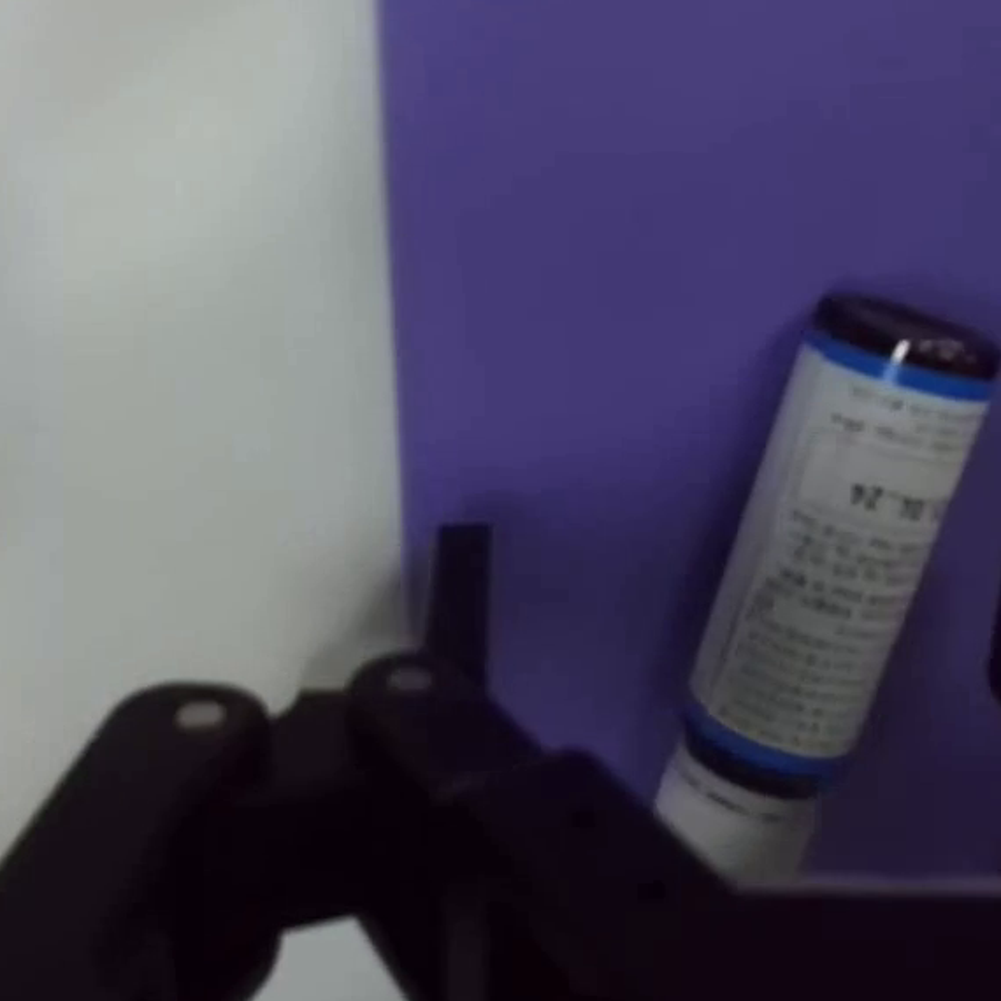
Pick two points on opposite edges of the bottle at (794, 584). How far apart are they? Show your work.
Physical size ~ 2.4 cm
Endpoints: (725, 561), (904, 621)
Size in pixels = sqrt((904 - 725)**2 + (621 - 561)**2) = 189 px
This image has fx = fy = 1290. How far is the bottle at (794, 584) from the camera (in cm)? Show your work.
Depth = focal length * physical size / size in pixels = 1290 * 2.4 / 189 = 16.4 cm
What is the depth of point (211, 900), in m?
0.11
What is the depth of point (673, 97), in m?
0.16
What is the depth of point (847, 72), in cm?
16.2
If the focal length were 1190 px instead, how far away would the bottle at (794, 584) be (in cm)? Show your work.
Depth = focal length * physical size / size in pixels = 1190 * 2.4 / 189 = 15.1 cm
